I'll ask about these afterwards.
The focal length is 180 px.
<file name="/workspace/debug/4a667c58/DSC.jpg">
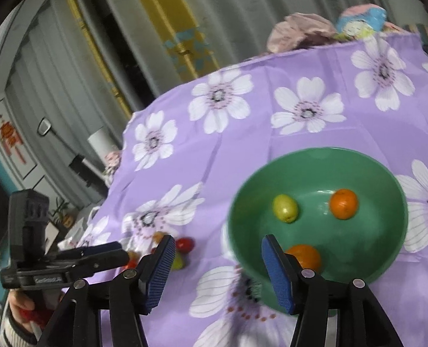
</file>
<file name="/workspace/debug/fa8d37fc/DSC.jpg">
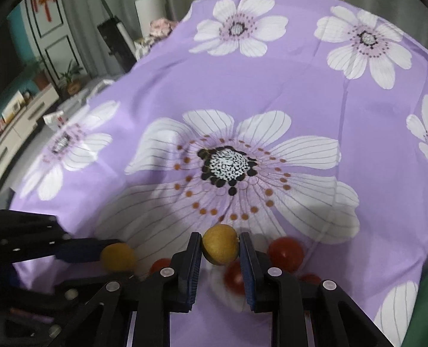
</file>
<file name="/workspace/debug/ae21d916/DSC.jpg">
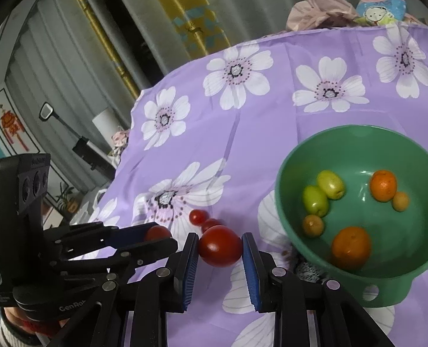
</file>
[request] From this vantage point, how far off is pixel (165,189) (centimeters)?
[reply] 38.8 centimetres
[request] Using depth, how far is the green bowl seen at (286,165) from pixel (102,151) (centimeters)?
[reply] 172.3 centimetres
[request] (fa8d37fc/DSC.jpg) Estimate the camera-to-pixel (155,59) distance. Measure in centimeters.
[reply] 40.6 centimetres
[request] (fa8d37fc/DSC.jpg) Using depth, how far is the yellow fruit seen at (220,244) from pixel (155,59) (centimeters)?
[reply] 49.1 centimetres
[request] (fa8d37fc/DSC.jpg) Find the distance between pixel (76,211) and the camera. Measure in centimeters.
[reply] 17.0 centimetres
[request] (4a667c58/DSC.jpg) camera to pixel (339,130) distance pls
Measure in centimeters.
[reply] 36.6 centimetres
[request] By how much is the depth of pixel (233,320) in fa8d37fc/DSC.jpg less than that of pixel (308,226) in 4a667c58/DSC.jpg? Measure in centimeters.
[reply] 12.0 centimetres
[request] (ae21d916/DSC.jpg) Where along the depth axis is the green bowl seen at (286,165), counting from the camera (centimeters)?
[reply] 19.7 centimetres
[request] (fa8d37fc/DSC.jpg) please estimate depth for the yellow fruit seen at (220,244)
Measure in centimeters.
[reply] 10.3 centimetres
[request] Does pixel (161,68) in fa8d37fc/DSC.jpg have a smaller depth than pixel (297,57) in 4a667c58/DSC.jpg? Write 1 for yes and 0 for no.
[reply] 1
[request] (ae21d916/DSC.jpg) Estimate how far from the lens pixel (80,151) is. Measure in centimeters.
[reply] 118.5 centimetres
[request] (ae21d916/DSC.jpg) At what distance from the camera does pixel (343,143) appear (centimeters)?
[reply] 20.5 centimetres
